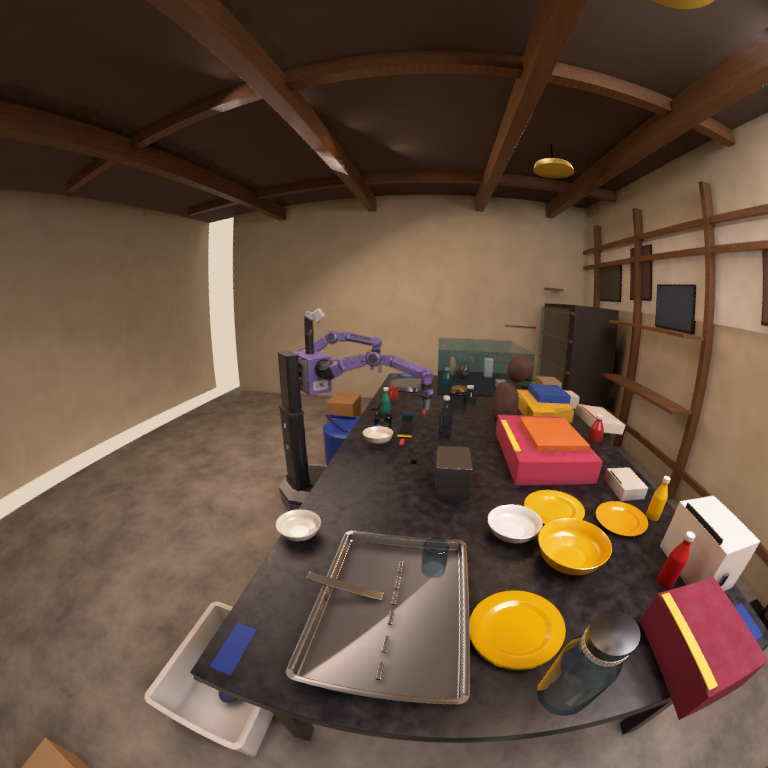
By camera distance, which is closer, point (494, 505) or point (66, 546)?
point (494, 505)

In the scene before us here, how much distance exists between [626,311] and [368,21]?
12.708ft

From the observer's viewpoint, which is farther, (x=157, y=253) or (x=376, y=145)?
(x=157, y=253)

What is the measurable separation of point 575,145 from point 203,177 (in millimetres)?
3781

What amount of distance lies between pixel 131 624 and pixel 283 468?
2.041 meters

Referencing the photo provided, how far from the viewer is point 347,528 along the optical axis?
3.579 feet

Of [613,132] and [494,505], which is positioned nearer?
[494,505]

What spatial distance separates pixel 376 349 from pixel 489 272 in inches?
115.16

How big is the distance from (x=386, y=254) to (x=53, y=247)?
4581mm

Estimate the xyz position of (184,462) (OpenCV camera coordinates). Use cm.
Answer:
(-210.5, 82.8, 296.4)

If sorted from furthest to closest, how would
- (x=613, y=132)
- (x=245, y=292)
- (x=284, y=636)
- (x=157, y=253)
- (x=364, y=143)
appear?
(x=245, y=292)
(x=157, y=253)
(x=364, y=143)
(x=613, y=132)
(x=284, y=636)

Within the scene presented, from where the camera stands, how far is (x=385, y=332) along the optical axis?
4.954 metres

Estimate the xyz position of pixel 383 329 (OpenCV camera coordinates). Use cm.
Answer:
(-0.8, -82.7, 494.7)

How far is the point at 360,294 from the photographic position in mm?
4866

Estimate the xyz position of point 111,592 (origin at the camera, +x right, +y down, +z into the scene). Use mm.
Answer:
(-1679, 1285, 1232)

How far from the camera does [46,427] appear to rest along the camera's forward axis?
7.559 feet

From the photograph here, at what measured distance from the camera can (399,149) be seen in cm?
278.9

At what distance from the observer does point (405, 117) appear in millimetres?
2126

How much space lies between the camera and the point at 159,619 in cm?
117.9

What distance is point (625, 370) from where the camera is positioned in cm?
322.8

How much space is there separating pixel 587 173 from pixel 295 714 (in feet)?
14.172

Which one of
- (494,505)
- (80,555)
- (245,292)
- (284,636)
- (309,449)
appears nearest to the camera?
(284,636)

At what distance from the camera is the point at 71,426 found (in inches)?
105.57
